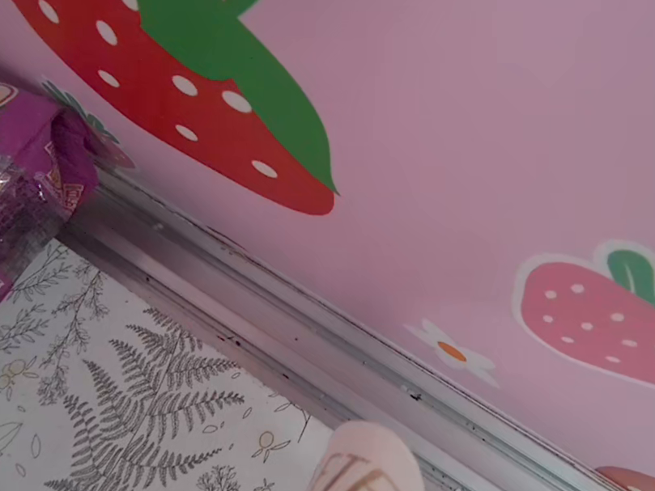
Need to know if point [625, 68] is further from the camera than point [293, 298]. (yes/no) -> no
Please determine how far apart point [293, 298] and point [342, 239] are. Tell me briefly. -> That's roughly 131 mm.
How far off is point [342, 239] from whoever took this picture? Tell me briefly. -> Maybe 250 mm.
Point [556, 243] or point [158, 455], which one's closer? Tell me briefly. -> Pretty sure it's point [556, 243].
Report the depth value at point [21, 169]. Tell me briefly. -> Estimated at 361 mm.
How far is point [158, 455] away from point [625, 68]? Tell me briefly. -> They're about 305 mm apart.
